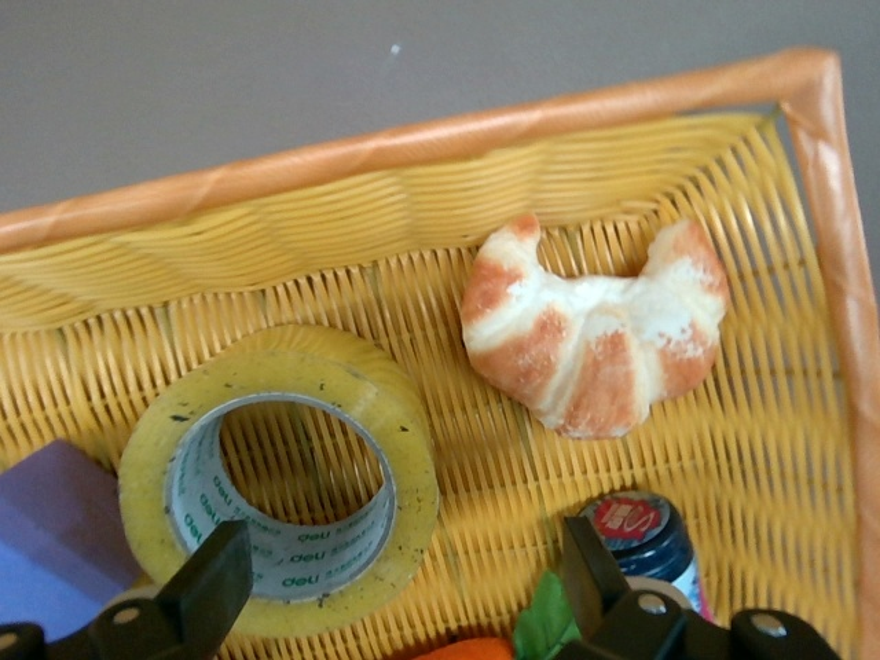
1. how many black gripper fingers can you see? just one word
two
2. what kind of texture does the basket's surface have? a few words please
woven, ribbed strands
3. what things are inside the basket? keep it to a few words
croissant, tape roll, purple block, dark-capped container, orange thing with green leaf
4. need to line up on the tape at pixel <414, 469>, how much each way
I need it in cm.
0.1 centimeters to the right / 0.8 centimeters up
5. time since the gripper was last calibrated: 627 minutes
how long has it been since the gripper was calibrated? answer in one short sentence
it's been 627 minutes since the gripper was last calibrated.
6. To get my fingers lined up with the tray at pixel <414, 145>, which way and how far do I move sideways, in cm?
0.3 centimeters to the right
